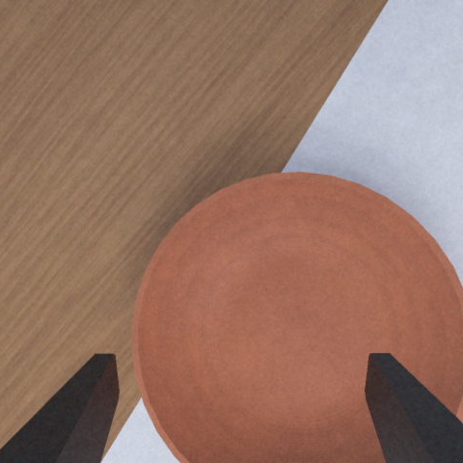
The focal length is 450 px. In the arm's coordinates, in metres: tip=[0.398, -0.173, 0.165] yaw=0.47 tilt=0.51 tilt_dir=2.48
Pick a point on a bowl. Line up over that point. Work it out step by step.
Bowl: at (293, 321)
Where the gripper would land: (282, 333)
Offset right in the image: about 0.005 m
Offset up in the image: about 0.006 m
Image right, in the arm's axes = (cos(yaw), sin(yaw)) = (cos(0.47), sin(0.47)) = (0.892, 0.453)
Image up, in the arm's axes = (-sin(yaw), cos(yaw)) = (-0.453, 0.892)
Move = offset right * image right + offset up * image up = 0.005 * (0.892, 0.453) + 0.006 * (-0.453, 0.892) = (0.002, 0.008) m
New position = tip + move = (0.398, -0.173) + (0.002, 0.008) = (0.400, -0.165) m
Length of the move = sqrt(0.002^2 + 0.008^2) = 0.008 m
Lined up before moving (within 0.02 m)? 0.008 < 0.02, so yes
